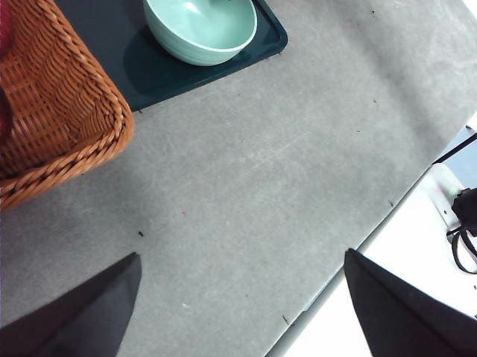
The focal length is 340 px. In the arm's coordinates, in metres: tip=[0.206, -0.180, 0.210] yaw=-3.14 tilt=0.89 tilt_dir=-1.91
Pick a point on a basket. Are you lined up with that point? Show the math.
Basket: at (52, 111)
Going straight down, the gripper lands at: (158, 310)
Error right in the picture ≈ -0.111 m
Error up in the picture ≈ 0.153 m
Picture right, in the arm's axes = (cos(yaw), sin(yaw)) = (cos(-3.14), sin(-3.14)) = (-1.000, -0.002)
Picture up, in the arm's axes = (-sin(yaw), cos(yaw)) = (0.002, -1.000)
Move = error right × picture right + error up × picture up = -0.111 × (-1.000, -0.002) + 0.153 × (0.002, -1.000) = (0.111, -0.153) m
Goal = tip + move = (0.206, -0.180) + (0.111, -0.153) = (0.317, -0.333) m
Length of the move = √(0.111² + (-0.153)²) = 0.189 m
Lined up (within 0.02 m)? 0.189 ≥ 0.02, so no
